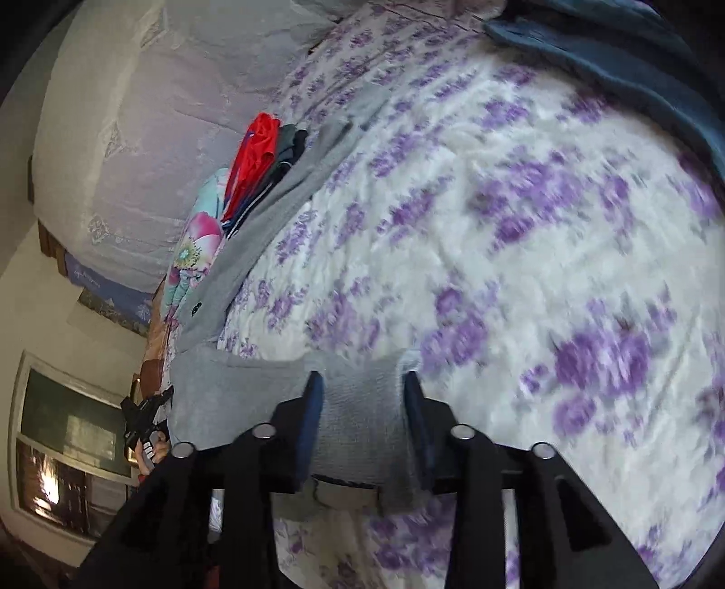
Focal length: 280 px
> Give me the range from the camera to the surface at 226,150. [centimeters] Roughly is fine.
About 74 centimeters from the camera.
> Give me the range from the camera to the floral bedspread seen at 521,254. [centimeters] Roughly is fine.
About 11 centimeters from the camera.
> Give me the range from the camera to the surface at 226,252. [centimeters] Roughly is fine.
About 45 centimeters from the camera.
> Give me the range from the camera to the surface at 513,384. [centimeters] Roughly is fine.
About 9 centimeters from the camera.
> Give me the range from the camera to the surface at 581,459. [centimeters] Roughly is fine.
About 6 centimeters from the camera.
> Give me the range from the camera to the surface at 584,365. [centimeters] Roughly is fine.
About 7 centimeters from the camera.
